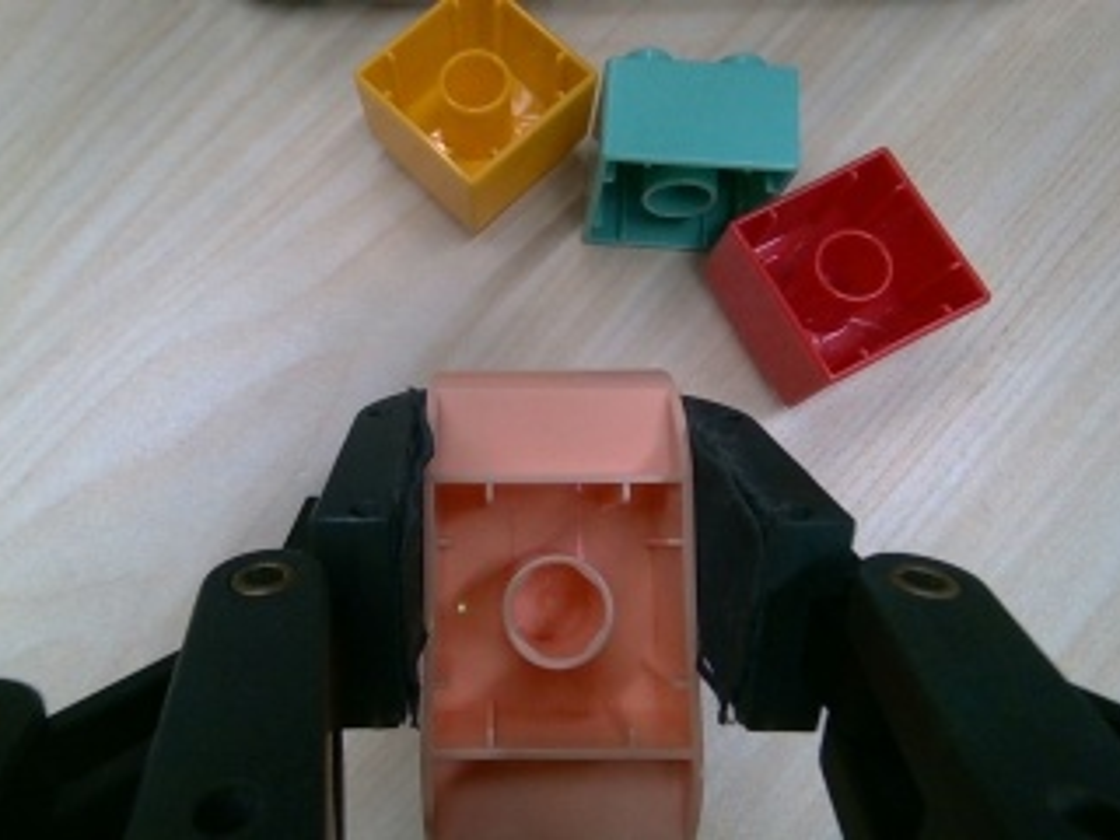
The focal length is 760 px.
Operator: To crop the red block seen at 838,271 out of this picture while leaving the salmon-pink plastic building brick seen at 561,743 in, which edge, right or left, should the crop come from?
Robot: right
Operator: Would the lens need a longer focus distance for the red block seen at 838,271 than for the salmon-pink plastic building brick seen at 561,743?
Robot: yes
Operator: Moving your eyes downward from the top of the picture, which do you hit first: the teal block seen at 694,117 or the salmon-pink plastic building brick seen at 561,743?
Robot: the teal block
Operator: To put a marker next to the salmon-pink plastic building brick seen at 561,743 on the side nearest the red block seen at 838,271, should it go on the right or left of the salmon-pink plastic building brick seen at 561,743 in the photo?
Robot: right
